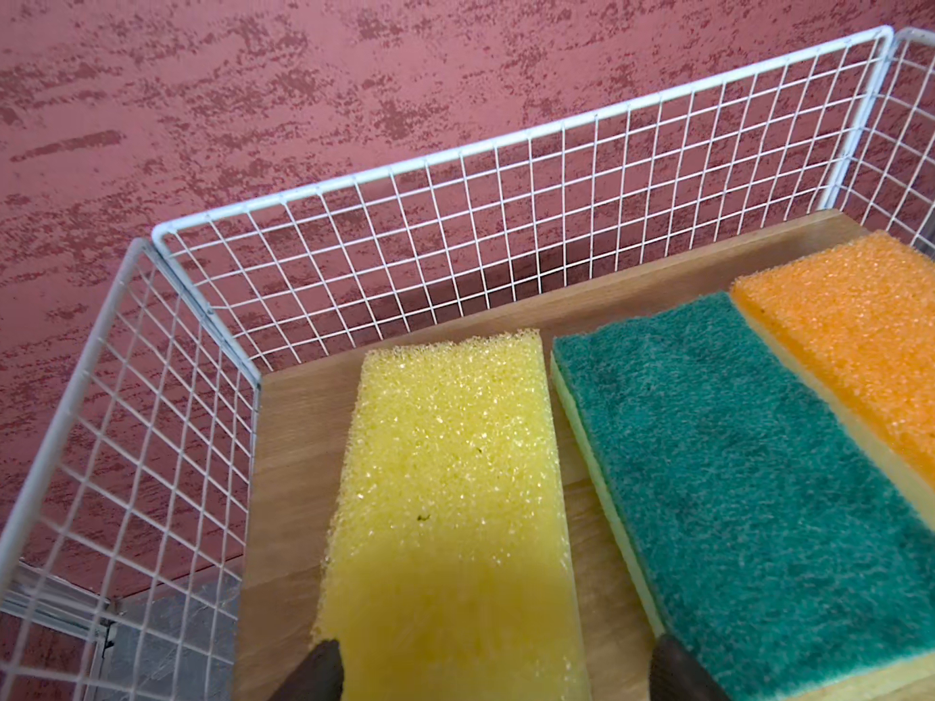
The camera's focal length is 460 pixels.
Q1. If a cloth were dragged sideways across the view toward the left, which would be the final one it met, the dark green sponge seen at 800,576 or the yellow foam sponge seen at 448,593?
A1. the yellow foam sponge

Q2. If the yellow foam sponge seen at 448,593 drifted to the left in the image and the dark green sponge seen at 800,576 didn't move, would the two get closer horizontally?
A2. no

